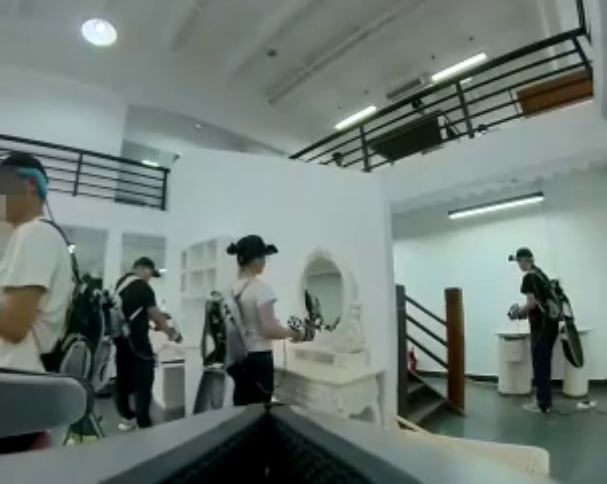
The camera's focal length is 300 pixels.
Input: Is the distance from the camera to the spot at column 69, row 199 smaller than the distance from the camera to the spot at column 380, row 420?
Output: No
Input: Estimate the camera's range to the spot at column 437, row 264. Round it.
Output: About 4.4 meters
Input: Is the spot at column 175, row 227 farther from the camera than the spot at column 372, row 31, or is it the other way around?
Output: The spot at column 372, row 31
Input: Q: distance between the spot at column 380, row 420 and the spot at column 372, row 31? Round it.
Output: About 6.2 meters
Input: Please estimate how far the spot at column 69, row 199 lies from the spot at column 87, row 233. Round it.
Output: About 0.6 meters
